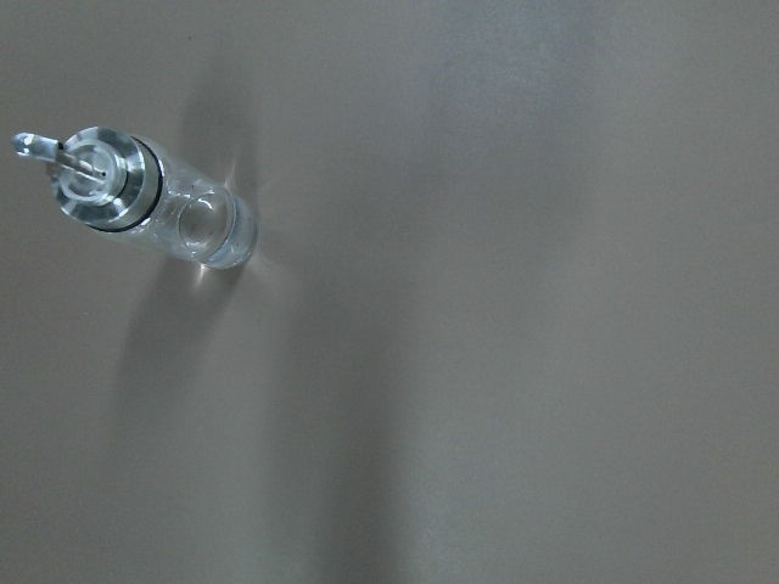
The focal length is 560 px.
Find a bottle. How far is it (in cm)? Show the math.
Pixel: (117, 183)
Edge pixels: (120, 239), (149, 142)
Apparent span = √((149 − 120)² + (239 − 142)²) = 101 px
True span ≈ 5.5 cm
Distance from the camera = focal length × true span ÷ apparent span = 560 × 5.5 ÷ 101 = 30.5 cm
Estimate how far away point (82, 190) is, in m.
0.278
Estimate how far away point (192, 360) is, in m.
0.443
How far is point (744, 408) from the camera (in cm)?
41.3
